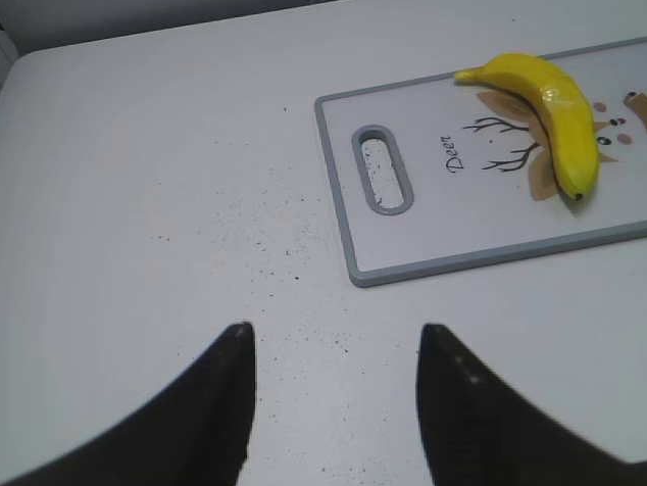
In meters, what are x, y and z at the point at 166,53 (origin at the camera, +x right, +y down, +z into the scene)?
(-0.190, -0.230, 0.609)

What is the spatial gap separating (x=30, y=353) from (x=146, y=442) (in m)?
0.378

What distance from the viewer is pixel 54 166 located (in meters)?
0.511

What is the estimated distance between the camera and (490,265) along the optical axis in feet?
1.267

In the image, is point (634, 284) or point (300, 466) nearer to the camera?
point (300, 466)

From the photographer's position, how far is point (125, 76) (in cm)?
59.1

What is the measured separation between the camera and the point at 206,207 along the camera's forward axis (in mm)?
455

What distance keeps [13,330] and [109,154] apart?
0.194 m

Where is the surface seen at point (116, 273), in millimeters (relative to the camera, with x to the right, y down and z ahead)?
(-173, 25, 424)

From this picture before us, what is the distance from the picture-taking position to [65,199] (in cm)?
48.2

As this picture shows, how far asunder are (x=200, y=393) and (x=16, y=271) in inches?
16.58

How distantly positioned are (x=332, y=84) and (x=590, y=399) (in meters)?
0.382

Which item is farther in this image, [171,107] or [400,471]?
[171,107]

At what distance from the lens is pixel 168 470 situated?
0.258ft

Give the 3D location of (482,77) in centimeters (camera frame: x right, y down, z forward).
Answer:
(15.7, -16.4, 49.2)

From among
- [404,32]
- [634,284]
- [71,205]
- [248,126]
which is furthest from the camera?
[404,32]

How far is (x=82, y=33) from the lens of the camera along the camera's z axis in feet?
2.259

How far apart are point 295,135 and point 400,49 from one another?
0.171 m

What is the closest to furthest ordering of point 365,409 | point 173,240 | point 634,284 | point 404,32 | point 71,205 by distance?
point 365,409
point 634,284
point 173,240
point 71,205
point 404,32

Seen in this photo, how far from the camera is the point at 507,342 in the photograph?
350mm

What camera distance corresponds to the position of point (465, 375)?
0.328 ft

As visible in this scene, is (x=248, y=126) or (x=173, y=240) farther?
(x=248, y=126)

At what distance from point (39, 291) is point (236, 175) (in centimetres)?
19.2
